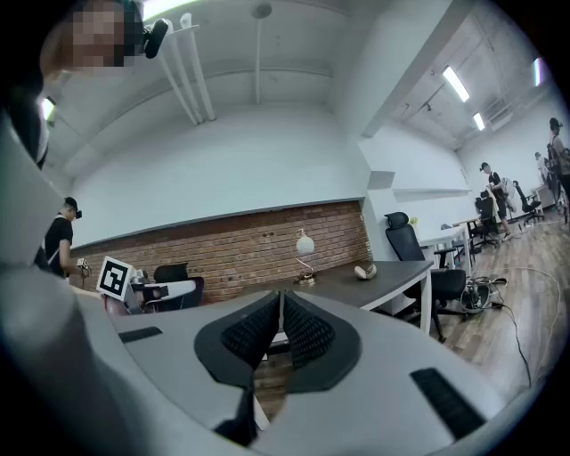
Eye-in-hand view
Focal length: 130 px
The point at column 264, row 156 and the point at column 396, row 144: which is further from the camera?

The point at column 396, row 144.

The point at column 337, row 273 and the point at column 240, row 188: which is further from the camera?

The point at column 240, row 188.

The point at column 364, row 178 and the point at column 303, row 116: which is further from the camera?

The point at column 303, row 116.

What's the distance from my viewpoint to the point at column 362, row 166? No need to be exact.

1.3 m.

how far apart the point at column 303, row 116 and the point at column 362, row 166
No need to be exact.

1.1 m.

